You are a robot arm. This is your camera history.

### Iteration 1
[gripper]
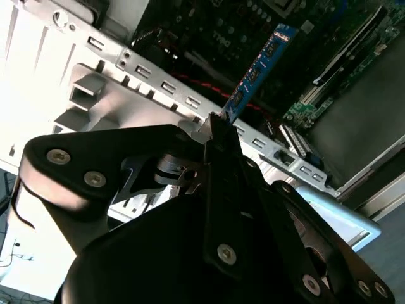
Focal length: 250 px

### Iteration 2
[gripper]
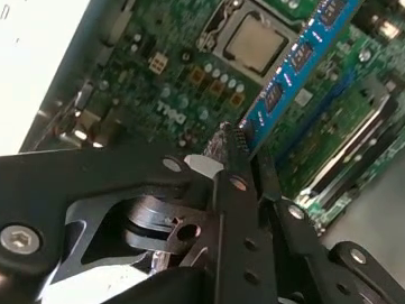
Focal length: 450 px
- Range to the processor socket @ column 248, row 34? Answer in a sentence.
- The range from the camera to the processor socket @ column 248, row 34 is 33.5 cm.
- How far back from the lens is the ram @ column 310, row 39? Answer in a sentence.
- Relative to the camera, the ram @ column 310, row 39 sits at a depth of 15.4 cm.
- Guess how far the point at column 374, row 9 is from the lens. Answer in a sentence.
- The distance between the lens and the point at column 374, row 9 is 32.1 cm.
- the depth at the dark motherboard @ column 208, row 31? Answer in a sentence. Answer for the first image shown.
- The camera is separated from the dark motherboard @ column 208, row 31 by 31.2 cm.
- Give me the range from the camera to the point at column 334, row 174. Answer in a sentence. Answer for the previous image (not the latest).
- Along the camera's viewing axis, the point at column 334, row 174 is 29.3 cm out.
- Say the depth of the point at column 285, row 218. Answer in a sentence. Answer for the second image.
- The point at column 285, row 218 appears at a camera distance of 12.3 cm.
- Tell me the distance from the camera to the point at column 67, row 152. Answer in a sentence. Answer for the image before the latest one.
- The camera is separated from the point at column 67, row 152 by 8.0 cm.
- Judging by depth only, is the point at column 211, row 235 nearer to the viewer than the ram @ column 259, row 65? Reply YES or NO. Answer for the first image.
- YES
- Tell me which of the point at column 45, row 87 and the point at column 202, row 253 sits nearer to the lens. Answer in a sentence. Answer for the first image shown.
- The nearer to the camera, of the point at column 45, row 87 and the point at column 202, row 253, is the point at column 202, row 253.
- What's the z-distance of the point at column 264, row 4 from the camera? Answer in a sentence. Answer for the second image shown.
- The estimated depth of the point at column 264, row 4 from the camera is 32.5 cm.
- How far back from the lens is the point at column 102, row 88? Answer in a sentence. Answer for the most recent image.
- The picture puts the point at column 102, row 88 at a depth of 36.4 cm.
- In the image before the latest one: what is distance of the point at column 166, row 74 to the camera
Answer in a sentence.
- Along the camera's viewing axis, the point at column 166, row 74 is 18.9 cm out.
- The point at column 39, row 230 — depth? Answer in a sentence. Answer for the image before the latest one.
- The point at column 39, row 230 has a depth from the camera of 7.6 cm.
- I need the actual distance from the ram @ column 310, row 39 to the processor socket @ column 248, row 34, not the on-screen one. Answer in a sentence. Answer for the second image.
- As the crow flies, the ram @ column 310, row 39 to the processor socket @ column 248, row 34 is 18.8 cm.
